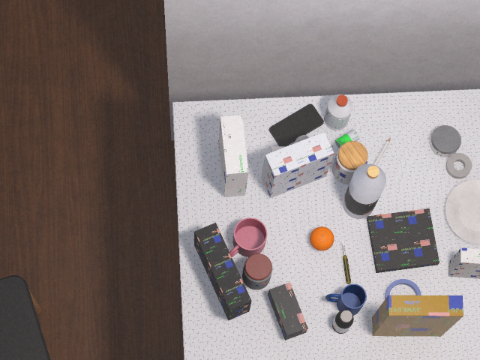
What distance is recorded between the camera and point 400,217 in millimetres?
3559

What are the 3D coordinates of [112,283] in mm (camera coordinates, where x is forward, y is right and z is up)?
(4425, -432, -350)

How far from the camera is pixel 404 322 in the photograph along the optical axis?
10.788 feet

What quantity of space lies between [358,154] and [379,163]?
0.164 m

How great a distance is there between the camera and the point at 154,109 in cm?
460.5

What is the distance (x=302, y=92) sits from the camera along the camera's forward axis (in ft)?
13.700

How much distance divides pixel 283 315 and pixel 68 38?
1679mm

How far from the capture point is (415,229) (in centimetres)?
355.1

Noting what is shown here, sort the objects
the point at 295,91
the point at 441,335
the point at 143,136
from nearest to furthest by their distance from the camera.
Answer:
1. the point at 441,335
2. the point at 295,91
3. the point at 143,136

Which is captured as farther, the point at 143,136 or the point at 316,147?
the point at 143,136

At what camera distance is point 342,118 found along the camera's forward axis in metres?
3.551

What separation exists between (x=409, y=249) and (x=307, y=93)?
0.836 meters

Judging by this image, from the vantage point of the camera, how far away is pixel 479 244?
3.555 m

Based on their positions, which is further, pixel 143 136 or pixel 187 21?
pixel 143 136

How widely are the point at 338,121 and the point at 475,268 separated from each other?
547 millimetres

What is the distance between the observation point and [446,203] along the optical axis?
3.584 metres

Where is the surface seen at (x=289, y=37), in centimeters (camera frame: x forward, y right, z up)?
(372.8, 14.1, 40.7)
